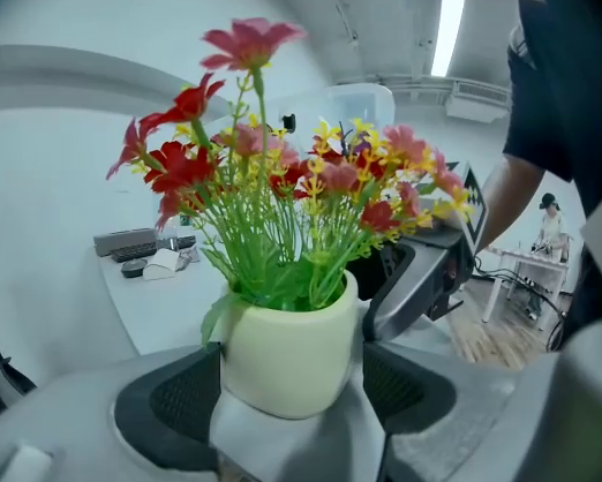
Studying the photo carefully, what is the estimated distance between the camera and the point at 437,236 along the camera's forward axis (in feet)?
0.45

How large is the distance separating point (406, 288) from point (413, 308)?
15mm

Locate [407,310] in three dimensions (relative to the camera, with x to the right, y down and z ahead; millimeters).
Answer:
(71, 45, 99)

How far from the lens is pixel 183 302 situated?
227 mm

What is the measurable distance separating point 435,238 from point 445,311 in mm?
106

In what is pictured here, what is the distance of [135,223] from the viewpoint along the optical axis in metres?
0.57

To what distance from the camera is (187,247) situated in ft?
1.86

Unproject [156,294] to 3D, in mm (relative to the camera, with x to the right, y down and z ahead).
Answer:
(-251, 89, 239)

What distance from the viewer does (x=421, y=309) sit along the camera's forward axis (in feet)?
0.35

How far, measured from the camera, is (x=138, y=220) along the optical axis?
22.97 inches

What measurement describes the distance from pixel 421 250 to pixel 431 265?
0.02 meters

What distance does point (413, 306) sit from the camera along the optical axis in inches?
4.00

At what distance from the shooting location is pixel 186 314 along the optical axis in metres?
0.20

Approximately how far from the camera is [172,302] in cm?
22.2

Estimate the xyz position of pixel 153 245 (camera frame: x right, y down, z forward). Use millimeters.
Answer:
(-506, 4, 494)

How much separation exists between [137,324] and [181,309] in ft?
0.21

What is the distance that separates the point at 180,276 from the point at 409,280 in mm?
400
